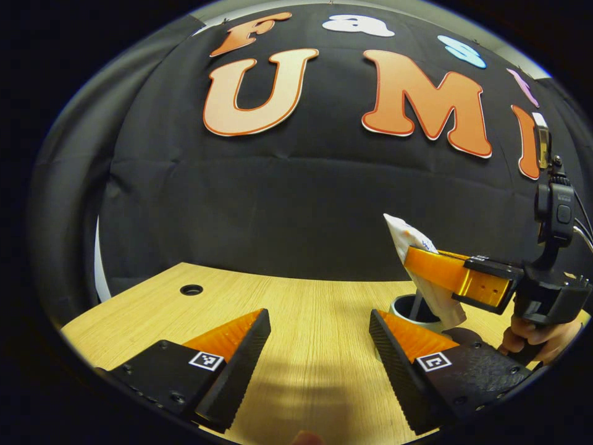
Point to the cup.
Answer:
(409,306)

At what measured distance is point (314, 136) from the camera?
171 mm

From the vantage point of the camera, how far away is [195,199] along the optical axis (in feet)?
0.678

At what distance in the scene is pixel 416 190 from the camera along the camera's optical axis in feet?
0.561

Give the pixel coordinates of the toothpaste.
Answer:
(405, 236)

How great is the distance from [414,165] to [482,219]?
0.425 ft

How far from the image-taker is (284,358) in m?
0.095

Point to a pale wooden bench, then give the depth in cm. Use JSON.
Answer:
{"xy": [304, 309], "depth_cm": 15.6}

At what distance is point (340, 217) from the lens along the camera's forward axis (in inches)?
7.49

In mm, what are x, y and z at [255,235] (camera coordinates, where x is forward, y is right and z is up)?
(209, -44, -15)

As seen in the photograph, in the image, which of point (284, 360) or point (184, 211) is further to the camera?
point (184, 211)

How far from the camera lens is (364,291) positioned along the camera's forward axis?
0.615 ft

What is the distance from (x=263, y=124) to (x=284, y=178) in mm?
67

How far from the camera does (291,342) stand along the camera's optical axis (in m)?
0.111

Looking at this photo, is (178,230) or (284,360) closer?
(284,360)

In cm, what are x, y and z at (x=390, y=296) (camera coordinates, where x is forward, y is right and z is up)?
(17.2, 9.5, -8.7)

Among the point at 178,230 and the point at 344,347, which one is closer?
the point at 344,347

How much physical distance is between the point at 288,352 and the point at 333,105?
0.234 meters

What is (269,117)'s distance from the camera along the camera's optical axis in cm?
17.0

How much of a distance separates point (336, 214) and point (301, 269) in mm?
79
